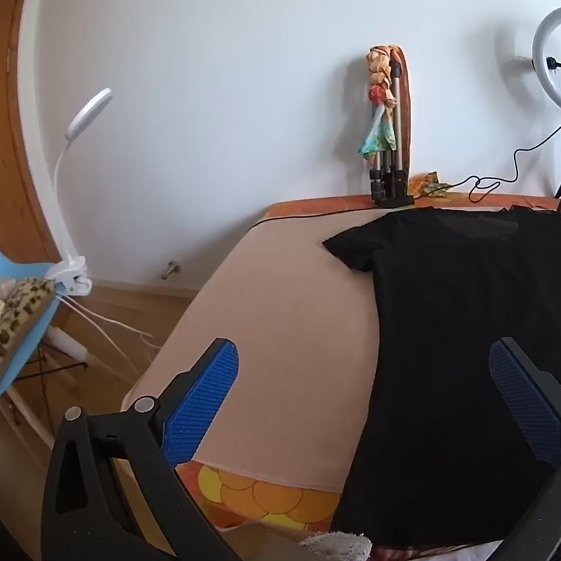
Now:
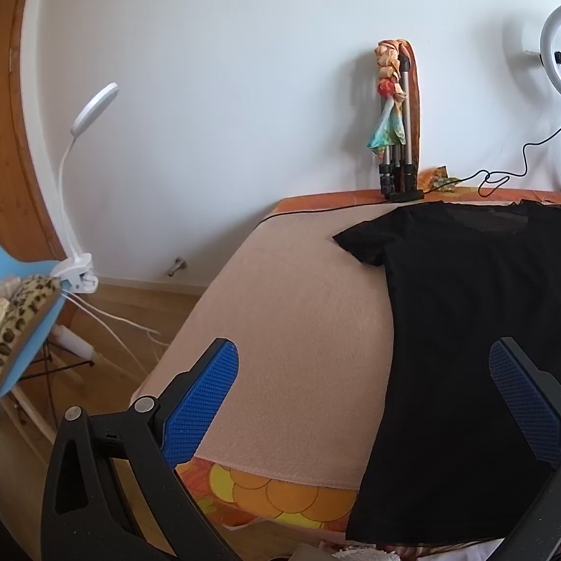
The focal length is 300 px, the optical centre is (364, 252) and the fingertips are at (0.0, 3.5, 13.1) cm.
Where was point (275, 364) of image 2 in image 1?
[265, 368]
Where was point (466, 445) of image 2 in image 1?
[450, 449]
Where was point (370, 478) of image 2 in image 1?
[353, 480]
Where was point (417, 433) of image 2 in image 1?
[400, 437]
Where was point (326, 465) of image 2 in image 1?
[312, 468]
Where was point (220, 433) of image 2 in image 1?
[216, 434]
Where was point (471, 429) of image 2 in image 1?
[455, 434]
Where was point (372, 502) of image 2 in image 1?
[356, 505]
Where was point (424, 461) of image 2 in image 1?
[407, 464]
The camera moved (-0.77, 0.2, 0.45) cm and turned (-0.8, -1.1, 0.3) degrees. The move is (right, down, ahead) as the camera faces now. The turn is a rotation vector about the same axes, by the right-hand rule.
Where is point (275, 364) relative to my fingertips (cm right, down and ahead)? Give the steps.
In image 1: (265, 368)
Lens distortion: too large to triangulate
Estimated depth ~ 30.4 cm
Right of the camera ~ -9.8 cm
Down from the camera ~ 12.4 cm
From the fingertips = (right, down, depth) - fingertips = (-9.8, 12.4, 30.4) - (0.0, 3.5, 13.1) = (-9.8, 8.9, 17.3) cm
Between the fingers? no
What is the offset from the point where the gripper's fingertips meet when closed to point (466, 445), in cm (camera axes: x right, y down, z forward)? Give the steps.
In image 1: (450, 449)
Lens distortion: too large to triangulate
Estimated depth ~ 19.8 cm
Right of the camera ~ 8.4 cm
Down from the camera ~ 15.9 cm
From the fingertips = (right, down, depth) - fingertips = (8.4, 15.9, 19.8) - (0.0, 3.5, 13.1) = (8.4, 12.4, 6.7) cm
Between the fingers? no
